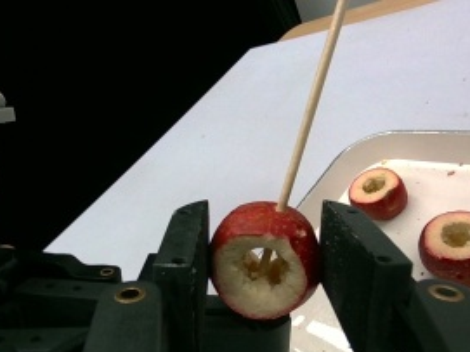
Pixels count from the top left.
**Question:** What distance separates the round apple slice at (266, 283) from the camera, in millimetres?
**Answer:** Roughly 84 millimetres

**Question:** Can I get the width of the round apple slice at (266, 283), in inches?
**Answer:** Roughly 1.0 inches

